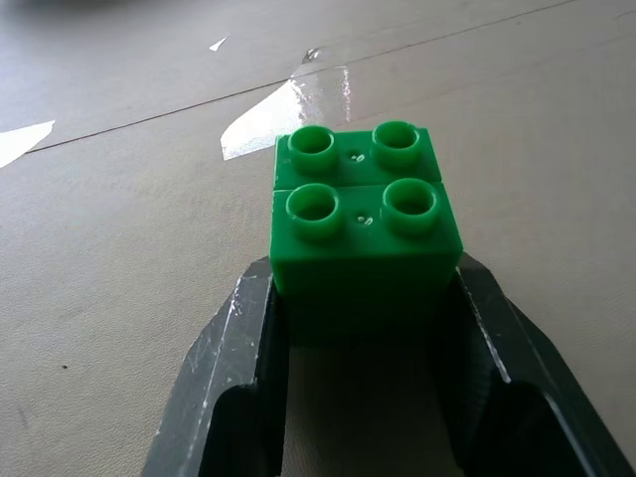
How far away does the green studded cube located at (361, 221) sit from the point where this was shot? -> The depth is 0.072 meters.
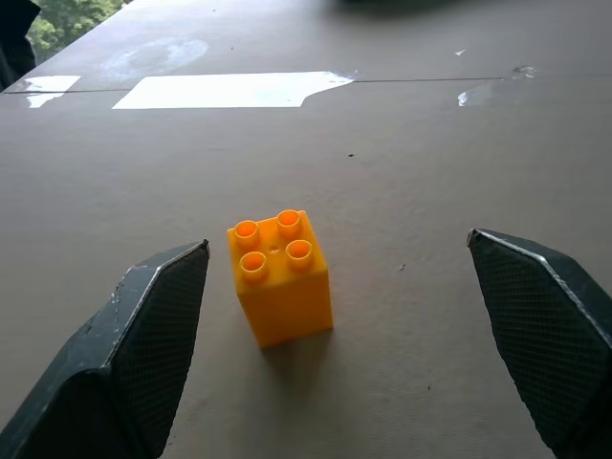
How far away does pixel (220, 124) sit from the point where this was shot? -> The depth is 0.290 meters.
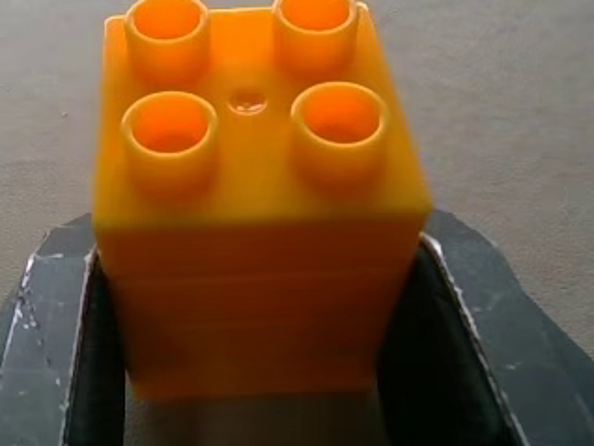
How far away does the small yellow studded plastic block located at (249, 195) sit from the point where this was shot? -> The depth is 0.073 meters.
